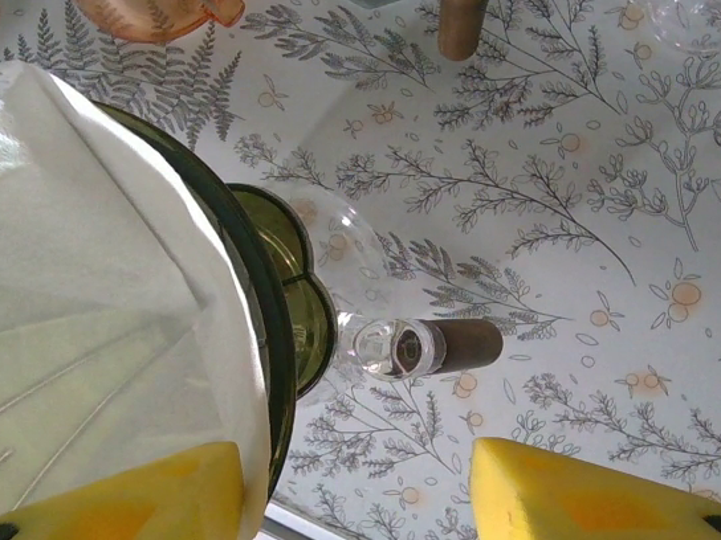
- Out of the surface at <109, 295> and the surface at <620, 433>, which one is the farther away?
- the surface at <620, 433>
- What's the camera depth reading for the surface at <467, 97>?
- 26.6 cm
- How far does the surface at <612, 319> lie from the point of view of this shot?
- 26.2 cm
- Next: the surface at <106, 319> or the surface at <243, 66>, which is closer to the camera?
- the surface at <106, 319>
- Next, the distance between the surface at <109, 295> and the surface at <243, 66>.
- 19.7 cm
- Does the surface at <590, 335> sit beyond the 20 cm mark from the camera? (yes/no)
- yes
